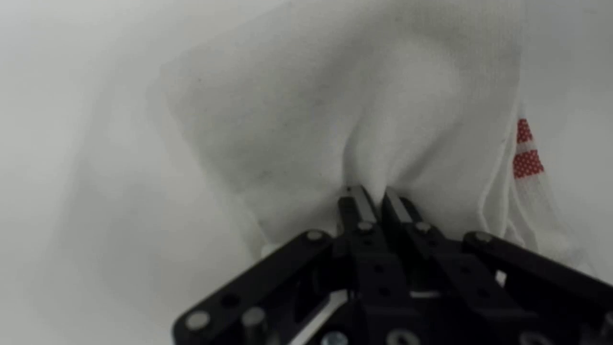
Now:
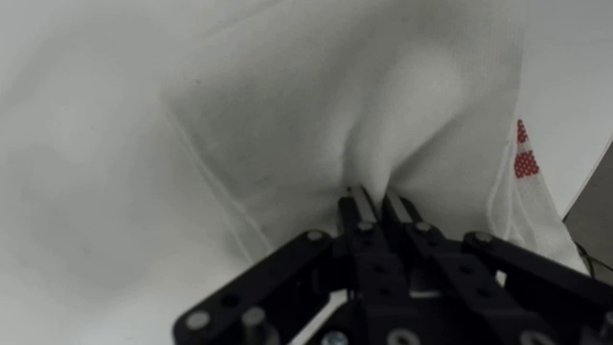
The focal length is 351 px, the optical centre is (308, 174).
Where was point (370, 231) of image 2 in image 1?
on the gripper
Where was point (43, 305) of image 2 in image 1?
out of view
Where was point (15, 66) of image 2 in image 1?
out of view
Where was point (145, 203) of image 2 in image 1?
out of view
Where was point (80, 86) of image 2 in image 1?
out of view
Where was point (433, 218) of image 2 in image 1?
moved
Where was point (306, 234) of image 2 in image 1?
on the gripper
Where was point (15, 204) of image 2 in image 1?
out of view
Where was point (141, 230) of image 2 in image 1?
out of view
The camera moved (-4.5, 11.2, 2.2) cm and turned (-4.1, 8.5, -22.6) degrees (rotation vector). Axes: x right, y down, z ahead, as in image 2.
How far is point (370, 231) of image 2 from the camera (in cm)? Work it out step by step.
In image 1: it moves with the camera, so can't triangulate
Depth ≈ 12.8 cm
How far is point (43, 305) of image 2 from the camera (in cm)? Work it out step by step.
In image 1: out of view, so can't triangulate
Depth ≈ 19.6 cm
